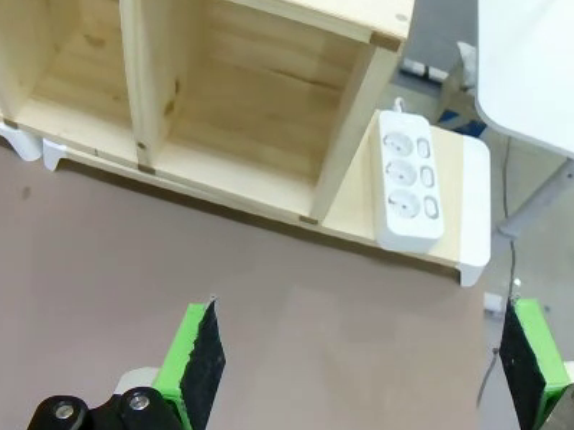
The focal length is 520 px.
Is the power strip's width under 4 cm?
no
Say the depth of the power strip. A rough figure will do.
60 cm
